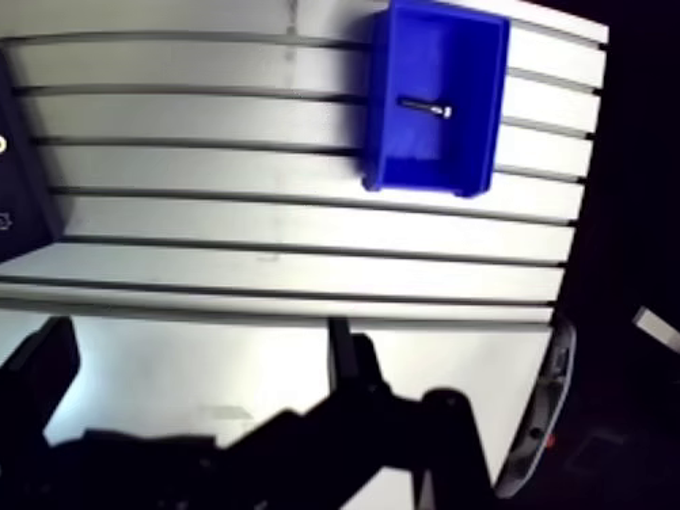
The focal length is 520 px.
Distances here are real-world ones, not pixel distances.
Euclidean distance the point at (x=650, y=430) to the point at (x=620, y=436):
18.7 cm.
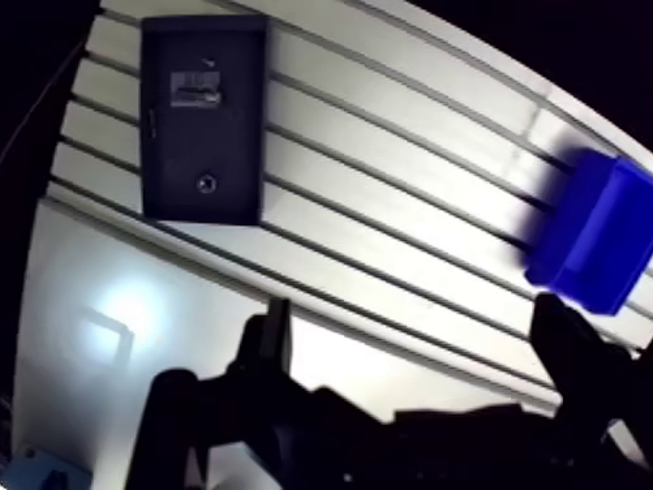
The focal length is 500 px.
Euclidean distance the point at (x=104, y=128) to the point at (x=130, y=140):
3.4 cm.
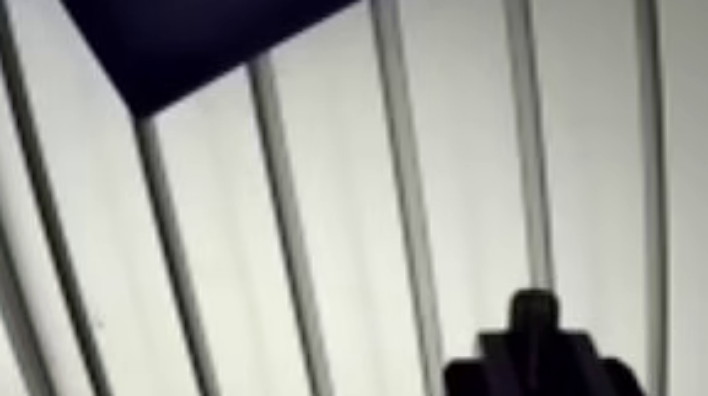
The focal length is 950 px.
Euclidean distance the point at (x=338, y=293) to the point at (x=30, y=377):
14.4 cm.
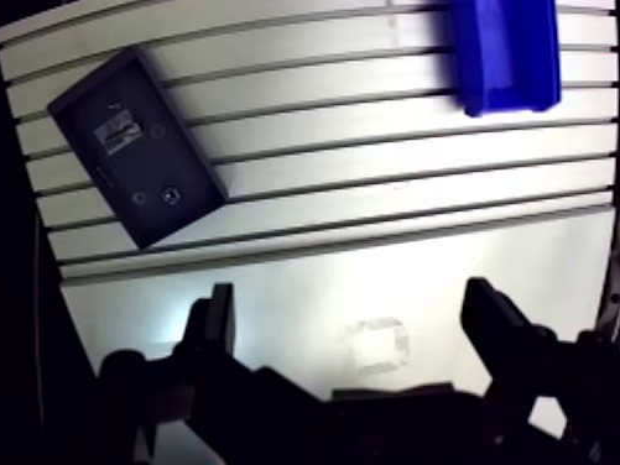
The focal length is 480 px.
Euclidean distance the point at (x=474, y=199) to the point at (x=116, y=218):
45.4 cm.
